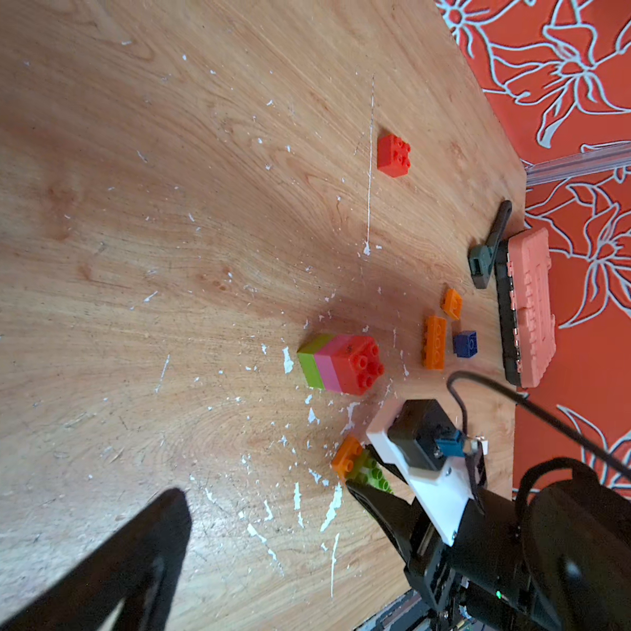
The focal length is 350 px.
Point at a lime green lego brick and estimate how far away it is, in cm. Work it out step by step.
Pixel: (307, 353)
Edges: (309, 385), (317, 335)
Size in pixels = sqrt((317 - 309)**2 + (385 - 335)**2) = 51 px
True size ~ 4.0 cm
Depth = focal length * true size / size in pixels = 350 * 4.0 / 51 = 27.5 cm
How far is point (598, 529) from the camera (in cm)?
7.4
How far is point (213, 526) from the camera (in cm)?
23.5
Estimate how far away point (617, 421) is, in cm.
72.5
